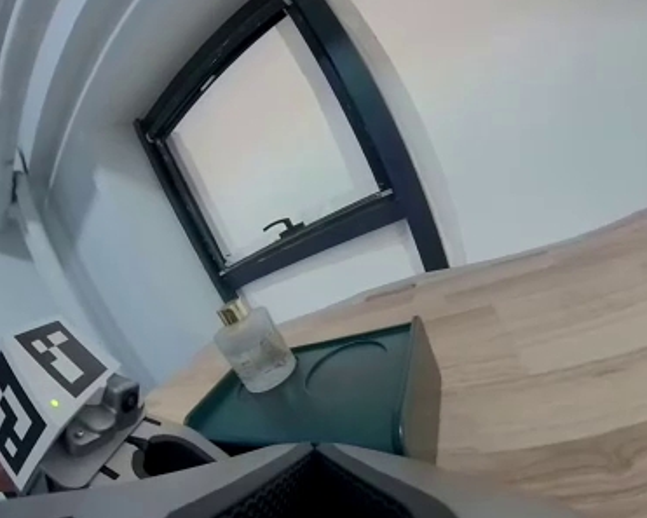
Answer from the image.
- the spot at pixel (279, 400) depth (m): 0.219
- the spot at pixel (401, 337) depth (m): 0.230
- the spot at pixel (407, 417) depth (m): 0.131
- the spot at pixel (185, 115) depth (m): 0.980
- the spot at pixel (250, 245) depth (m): 1.074
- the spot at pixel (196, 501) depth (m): 0.049
